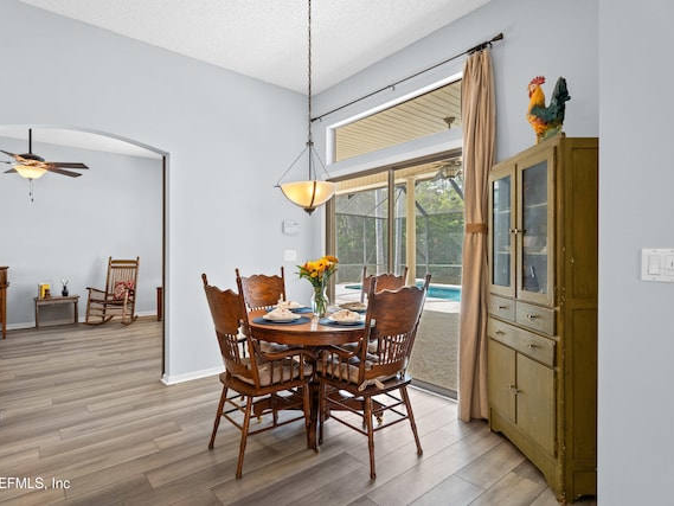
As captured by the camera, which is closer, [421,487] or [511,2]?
[421,487]

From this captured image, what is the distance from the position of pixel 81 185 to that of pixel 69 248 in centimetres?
110

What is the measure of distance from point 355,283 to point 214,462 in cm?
260

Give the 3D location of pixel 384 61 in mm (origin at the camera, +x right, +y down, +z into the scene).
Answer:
(480, -1969, 3884)

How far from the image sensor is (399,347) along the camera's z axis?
2319mm

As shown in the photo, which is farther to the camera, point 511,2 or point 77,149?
point 77,149

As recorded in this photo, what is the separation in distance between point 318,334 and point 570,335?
4.33ft

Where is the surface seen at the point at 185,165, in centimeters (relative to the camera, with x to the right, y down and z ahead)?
(-154, -89, 374)

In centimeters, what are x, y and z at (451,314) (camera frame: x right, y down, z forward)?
(112, 60, 373)

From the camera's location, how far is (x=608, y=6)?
1.55 metres

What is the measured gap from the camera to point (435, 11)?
10.2 feet

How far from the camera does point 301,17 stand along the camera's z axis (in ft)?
10.4

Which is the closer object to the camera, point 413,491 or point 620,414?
point 620,414

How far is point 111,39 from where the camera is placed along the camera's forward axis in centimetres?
329

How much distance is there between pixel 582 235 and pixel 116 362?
4.55m

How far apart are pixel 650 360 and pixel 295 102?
4285 mm

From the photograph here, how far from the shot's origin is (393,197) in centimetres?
391

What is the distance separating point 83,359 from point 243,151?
3037 mm

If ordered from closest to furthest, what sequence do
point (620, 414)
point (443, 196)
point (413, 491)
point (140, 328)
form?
1. point (620, 414)
2. point (413, 491)
3. point (443, 196)
4. point (140, 328)

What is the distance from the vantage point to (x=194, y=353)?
381cm

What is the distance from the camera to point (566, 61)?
99.5 inches

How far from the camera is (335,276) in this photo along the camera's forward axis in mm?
4664

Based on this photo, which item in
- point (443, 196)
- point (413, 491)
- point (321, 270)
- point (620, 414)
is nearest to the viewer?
point (620, 414)
